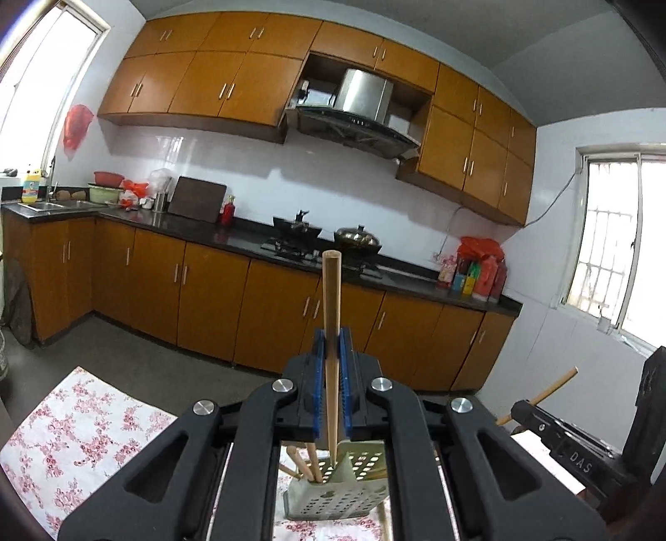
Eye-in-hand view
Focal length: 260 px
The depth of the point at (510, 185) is 1597 millimetres.
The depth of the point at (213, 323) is 1343 millimetres.
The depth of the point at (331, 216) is 1859 millimetres.
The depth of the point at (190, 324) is 1328 millimetres.
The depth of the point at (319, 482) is 197 millimetres.
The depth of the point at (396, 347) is 1516 millimetres.
